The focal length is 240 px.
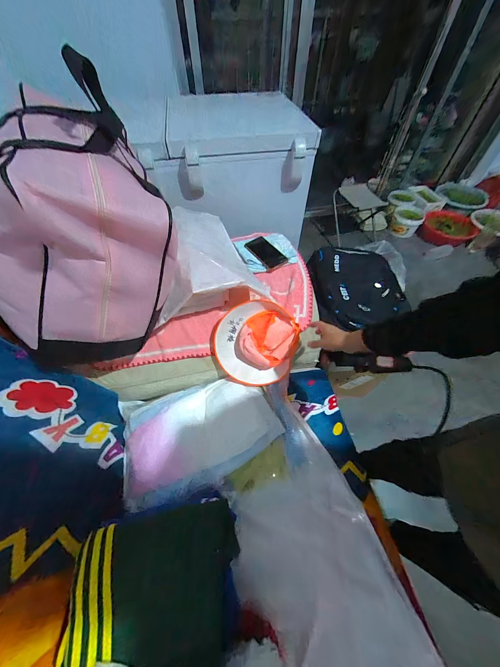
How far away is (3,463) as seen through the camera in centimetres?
39.8

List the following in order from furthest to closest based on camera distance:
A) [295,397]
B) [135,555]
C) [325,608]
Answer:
[295,397] → [325,608] → [135,555]

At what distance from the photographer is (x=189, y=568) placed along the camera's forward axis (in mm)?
442

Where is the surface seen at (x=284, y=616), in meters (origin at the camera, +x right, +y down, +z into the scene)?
(0.068, 0.558, 0.472)

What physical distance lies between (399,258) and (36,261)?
1.376 meters

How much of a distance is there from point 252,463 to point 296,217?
112.3cm

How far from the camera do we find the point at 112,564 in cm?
41.7

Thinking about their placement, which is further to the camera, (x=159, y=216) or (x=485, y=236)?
(x=485, y=236)

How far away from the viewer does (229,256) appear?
0.731 meters

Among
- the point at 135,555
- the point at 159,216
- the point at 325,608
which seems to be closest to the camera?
the point at 159,216

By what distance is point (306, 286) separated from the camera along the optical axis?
0.769 meters

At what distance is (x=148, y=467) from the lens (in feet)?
1.913

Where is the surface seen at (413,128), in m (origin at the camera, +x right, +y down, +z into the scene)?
(1.228, -1.544, 1.801)

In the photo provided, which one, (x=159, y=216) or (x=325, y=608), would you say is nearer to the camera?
(x=159, y=216)

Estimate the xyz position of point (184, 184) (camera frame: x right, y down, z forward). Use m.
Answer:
(-0.237, -0.537, 0.864)

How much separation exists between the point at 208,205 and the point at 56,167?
2.606 feet

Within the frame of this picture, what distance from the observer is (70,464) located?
1.659 feet

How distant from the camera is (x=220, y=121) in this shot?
72.3cm

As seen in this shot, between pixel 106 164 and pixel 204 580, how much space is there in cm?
73.4

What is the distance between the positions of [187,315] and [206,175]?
55.6 cm

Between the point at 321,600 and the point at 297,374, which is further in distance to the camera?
the point at 297,374

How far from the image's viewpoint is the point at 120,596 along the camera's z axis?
1.285ft

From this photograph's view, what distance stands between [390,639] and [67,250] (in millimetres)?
911
